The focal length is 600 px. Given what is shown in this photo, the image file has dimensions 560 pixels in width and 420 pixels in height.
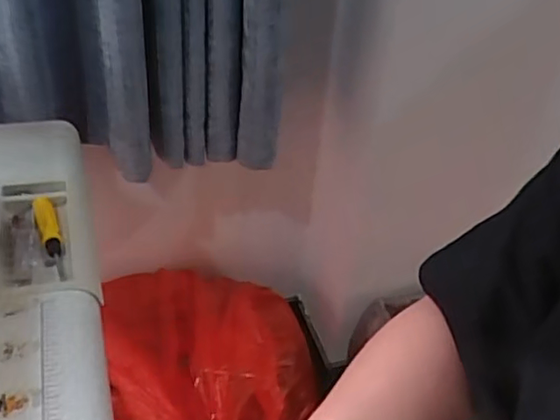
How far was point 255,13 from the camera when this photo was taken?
83.6 centimetres

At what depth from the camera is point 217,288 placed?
4.026 ft

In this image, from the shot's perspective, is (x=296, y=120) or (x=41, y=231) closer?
(x=41, y=231)

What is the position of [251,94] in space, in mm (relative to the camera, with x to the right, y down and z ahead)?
(-43, -177, 909)

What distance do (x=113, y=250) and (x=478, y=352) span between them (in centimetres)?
89.7

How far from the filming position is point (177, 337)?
3.678ft

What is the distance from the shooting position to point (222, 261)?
131.7 centimetres

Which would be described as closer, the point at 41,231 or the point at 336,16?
the point at 41,231

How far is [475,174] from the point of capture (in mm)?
1112

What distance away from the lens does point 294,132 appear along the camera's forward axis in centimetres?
111.3

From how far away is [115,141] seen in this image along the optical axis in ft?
2.971

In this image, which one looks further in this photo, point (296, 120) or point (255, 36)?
point (296, 120)

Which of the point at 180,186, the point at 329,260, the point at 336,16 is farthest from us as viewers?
the point at 329,260

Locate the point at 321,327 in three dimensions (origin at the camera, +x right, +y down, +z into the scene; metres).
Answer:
(0.098, 0.287, 1.477)

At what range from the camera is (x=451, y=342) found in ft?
1.209

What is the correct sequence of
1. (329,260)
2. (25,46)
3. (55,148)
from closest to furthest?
1. (55,148)
2. (25,46)
3. (329,260)

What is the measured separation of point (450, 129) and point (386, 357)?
73.0cm

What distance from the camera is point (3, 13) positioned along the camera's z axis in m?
0.780

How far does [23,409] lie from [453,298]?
30.4 cm

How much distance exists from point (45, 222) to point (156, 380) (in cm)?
49.7

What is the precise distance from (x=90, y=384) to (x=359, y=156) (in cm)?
87.7

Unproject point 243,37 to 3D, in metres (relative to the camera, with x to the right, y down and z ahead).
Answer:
(-0.055, -0.254, 0.875)

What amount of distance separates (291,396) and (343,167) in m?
0.465
